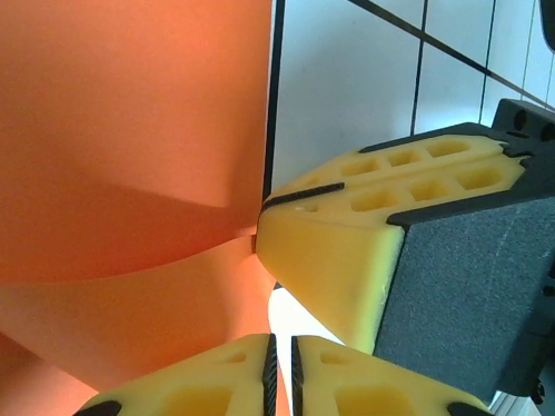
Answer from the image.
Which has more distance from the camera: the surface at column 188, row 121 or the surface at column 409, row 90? the surface at column 409, row 90
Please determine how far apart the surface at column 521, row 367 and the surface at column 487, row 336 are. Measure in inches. 0.7 inches
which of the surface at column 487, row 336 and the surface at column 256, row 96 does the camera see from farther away the surface at column 256, row 96
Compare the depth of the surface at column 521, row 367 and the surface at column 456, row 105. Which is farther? the surface at column 456, row 105
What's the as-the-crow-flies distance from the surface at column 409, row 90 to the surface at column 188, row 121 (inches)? 5.0 inches
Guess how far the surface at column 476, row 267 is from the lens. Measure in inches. 3.6 inches
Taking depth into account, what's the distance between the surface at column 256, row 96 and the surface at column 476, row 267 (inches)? 2.9 inches
